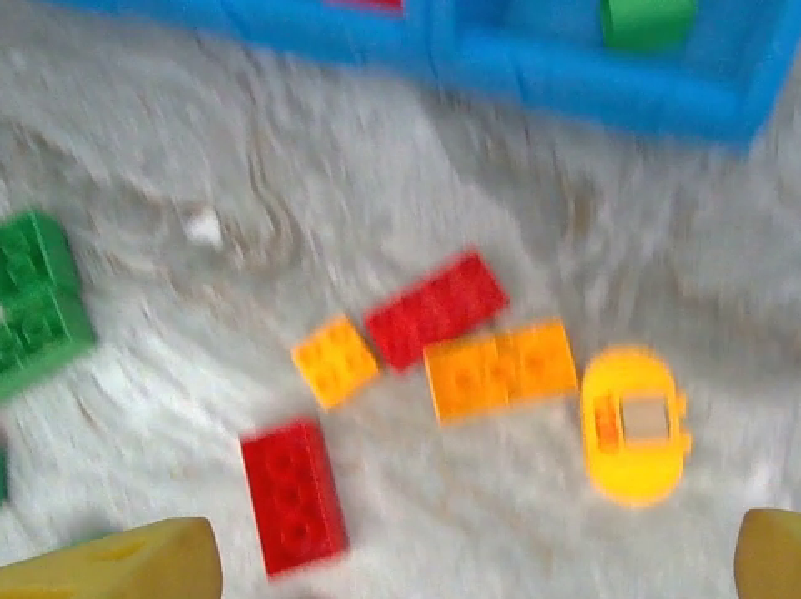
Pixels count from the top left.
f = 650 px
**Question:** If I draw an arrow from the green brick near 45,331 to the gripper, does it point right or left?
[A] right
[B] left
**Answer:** A

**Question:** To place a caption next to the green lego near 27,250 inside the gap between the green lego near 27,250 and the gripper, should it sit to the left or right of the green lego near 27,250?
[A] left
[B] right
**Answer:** B

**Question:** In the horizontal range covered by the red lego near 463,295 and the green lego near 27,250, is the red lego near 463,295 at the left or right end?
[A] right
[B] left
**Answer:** A

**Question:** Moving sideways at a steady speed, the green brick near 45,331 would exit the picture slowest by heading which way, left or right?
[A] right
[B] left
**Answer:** A

